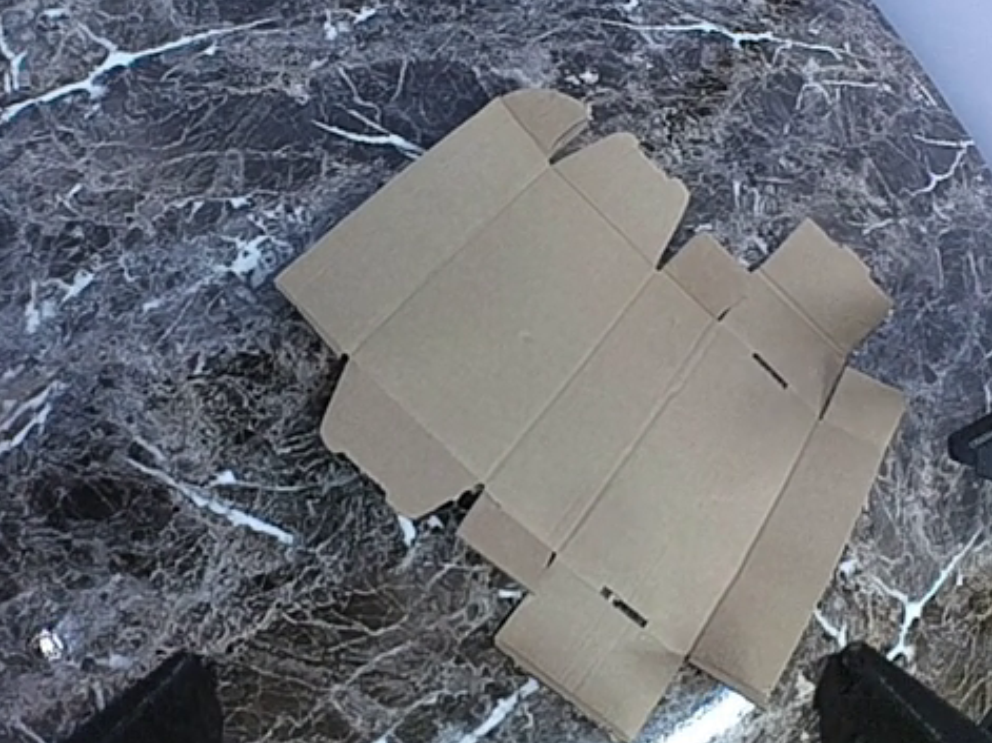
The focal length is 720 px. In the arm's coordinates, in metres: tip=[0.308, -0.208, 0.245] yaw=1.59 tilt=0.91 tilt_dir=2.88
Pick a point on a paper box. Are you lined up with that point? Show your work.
Paper box: pixel (668, 436)
Where the gripper would land if it went straight down: (350, 656)
Gap right in the image ≈ 0.166 m
Gap up in the image ≈ 0.117 m
Image right, in the arm's axes = (cos(yaw), sin(yaw)) = (cos(1.59), sin(1.59)) = (-0.019, 1.000)
Image up, in the arm's axes = (-sin(yaw), cos(yaw)) = (-1.000, -0.019)
Move = gap right × image right + gap up × image up = 0.166 × (-0.019, 1.000) + 0.117 × (-1.000, -0.019) = (-0.120, 0.164) m
Goal = tip + move = (0.308, -0.208) + (-0.120, 0.164) = (0.188, -0.044) m
Distance to move = √((-0.120)² + 0.164²) = 0.203 m
Lined up (within 0.02 m)? 0.203 ≥ 0.02, so no
